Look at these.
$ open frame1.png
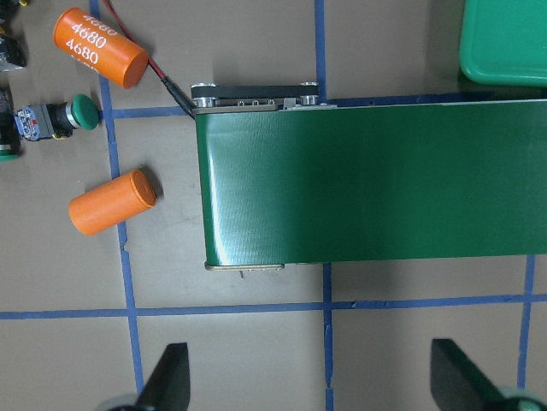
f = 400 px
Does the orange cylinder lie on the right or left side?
Left.

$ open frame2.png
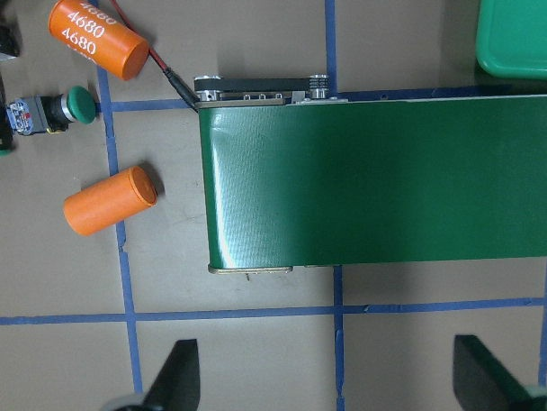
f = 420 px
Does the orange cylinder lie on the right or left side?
Left.

